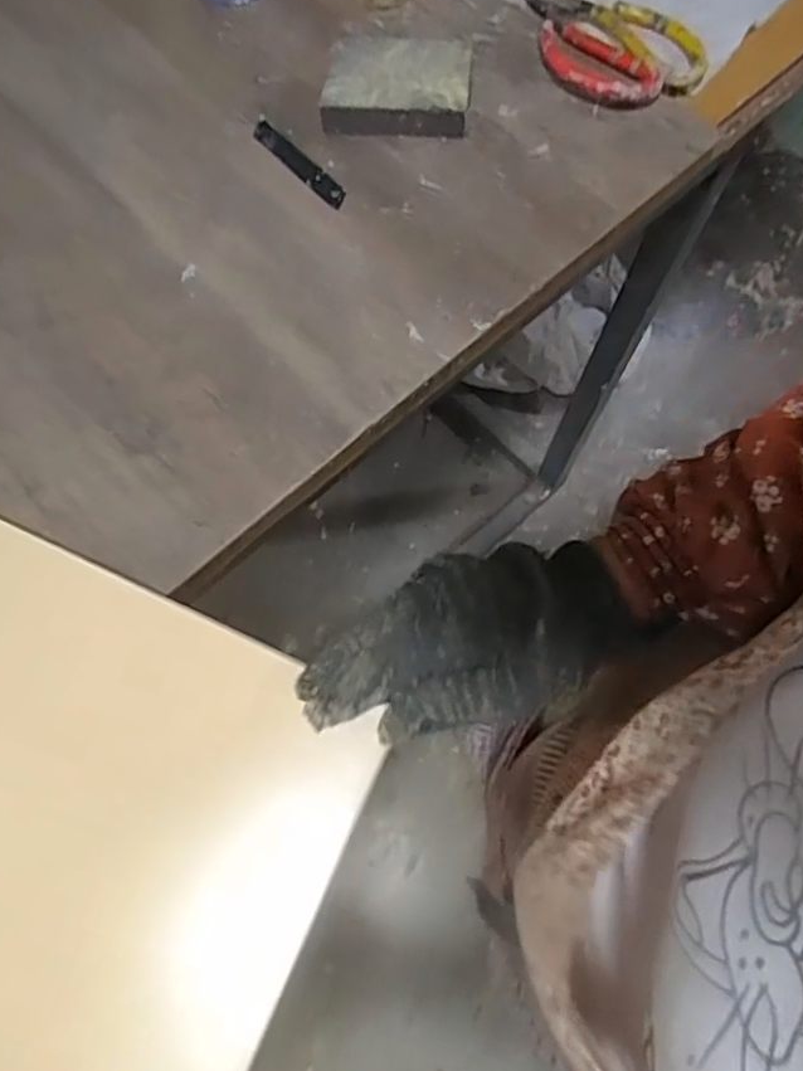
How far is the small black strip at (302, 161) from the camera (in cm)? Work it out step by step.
Edges: (256, 124), (343, 204)
Actual size ≈ 8.2 cm
Apparent size = √((343 − 256)² + (204 − 124)²) = 118 px
Focal length ≈ 740 px
Distance from the camera = focal length × actual size / apparent size = 740 × 8.2 / 118 = 51.4 cm
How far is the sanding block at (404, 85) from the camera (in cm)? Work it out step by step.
Edges: (322, 86), (470, 86)
Actual size ≈ 10.4 cm
Apparent size = 470 − 322 = 148 px
Distance from the camera = focal length × actual size / apparent size = 740 × 10.4 / 148 = 52.0 cm
